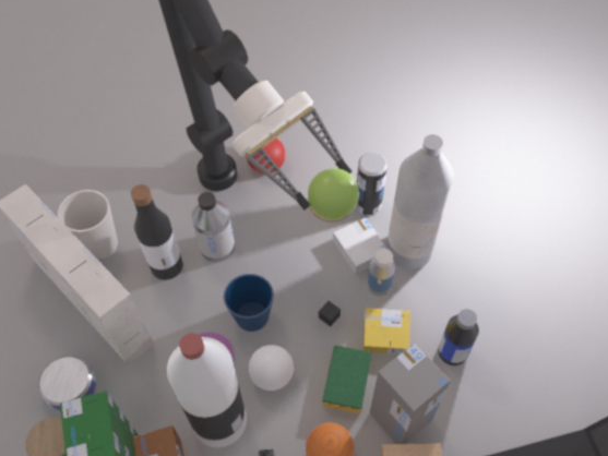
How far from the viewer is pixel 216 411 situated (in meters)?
0.98

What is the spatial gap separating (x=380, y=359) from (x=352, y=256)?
19.5 centimetres

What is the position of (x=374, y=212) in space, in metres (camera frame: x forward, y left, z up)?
(1.351, -0.137, 0.030)

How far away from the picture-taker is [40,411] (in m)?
1.16

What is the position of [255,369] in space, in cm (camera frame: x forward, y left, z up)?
(112.6, 7.7, -22.7)

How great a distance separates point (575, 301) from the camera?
1253mm

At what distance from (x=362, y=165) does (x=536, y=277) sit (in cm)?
38.3

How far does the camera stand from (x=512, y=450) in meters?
1.10

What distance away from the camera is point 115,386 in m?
1.18

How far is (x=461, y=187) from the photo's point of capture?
1395 mm

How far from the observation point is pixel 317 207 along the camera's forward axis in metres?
1.03

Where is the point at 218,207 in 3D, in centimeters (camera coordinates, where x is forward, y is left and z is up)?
(121.5, 14.5, 3.4)

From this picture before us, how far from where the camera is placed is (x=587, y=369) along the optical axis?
118.2 cm

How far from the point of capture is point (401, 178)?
1.12 m
